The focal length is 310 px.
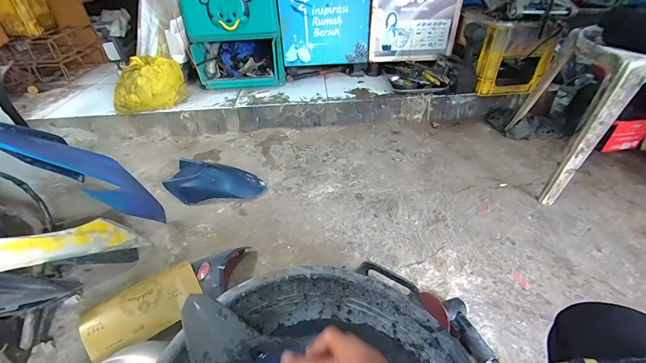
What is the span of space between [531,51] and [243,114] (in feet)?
3.789

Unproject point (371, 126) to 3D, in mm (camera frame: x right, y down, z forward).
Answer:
(206, -234, 1303)

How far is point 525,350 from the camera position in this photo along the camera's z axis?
0.624m

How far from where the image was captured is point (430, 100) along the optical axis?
4.247ft

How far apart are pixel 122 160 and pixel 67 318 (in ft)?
2.142

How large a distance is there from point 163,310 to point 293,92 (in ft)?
3.332

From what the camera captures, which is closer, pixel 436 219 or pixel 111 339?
pixel 111 339

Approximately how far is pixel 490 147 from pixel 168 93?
129.9 centimetres

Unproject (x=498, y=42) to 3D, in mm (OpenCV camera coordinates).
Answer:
(653, -518, 1143)

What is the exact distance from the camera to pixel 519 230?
86.2cm

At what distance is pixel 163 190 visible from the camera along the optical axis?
40.24 inches

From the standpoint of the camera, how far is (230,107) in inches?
51.01

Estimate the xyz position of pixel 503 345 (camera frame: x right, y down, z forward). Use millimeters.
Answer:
(374, 339, 634)

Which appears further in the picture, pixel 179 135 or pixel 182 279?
pixel 179 135

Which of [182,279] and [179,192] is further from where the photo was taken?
[179,192]

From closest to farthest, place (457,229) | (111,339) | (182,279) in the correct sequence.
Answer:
(111,339), (182,279), (457,229)

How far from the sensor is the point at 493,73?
1.219 meters

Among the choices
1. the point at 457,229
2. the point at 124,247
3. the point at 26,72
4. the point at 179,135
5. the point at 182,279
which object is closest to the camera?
the point at 182,279

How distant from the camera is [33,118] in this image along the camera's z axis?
4.255 feet

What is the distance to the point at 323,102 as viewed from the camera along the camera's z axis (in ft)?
4.199

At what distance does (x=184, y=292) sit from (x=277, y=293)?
28.0 centimetres

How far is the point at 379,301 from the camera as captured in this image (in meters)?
0.512

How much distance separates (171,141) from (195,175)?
42.5cm
